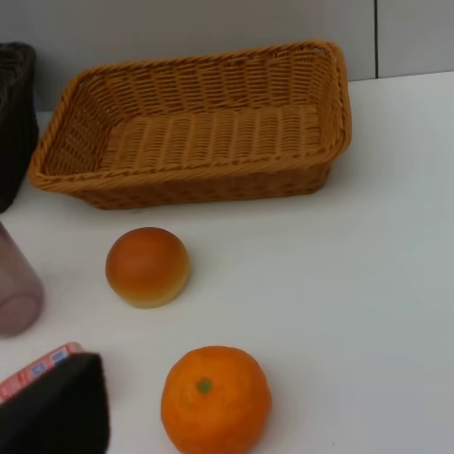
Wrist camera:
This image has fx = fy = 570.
[INFO] end effector lateral offset to the light orange-tan wicker basket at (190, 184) (millimetres; use signs: + is right): -104
[INFO] fingers to the orange forward along the approach axis (millimetres): 189
[INFO] hand lateral shift for the orange (millimetres; use signs: + is right): -57
[INFO] jaw tips to the red-orange peach-like fruit forward along the approach axis (millimetres): 305
[INFO] forward fingertip travel left to the light orange-tan wicker basket (millimetres): 397
[INFO] L/R offset from the jaws to the red-orange peach-like fruit (millimetres; positive means right): -125
